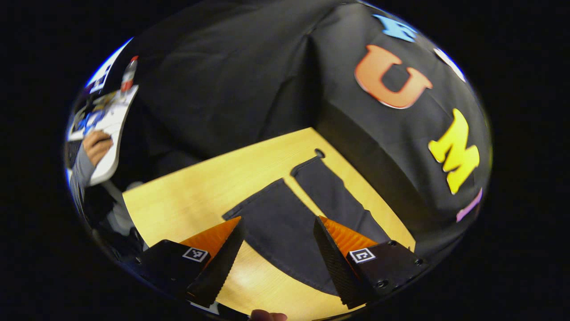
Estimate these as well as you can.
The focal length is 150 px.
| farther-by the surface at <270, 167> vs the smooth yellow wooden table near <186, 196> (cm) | 15 |
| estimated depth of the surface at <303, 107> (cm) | 65 |
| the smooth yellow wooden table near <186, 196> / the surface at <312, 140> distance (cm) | 50 |
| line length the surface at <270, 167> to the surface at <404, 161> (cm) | 53 |
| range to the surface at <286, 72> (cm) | 53 |
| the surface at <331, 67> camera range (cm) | 44 |
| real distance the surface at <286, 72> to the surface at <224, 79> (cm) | 28 |
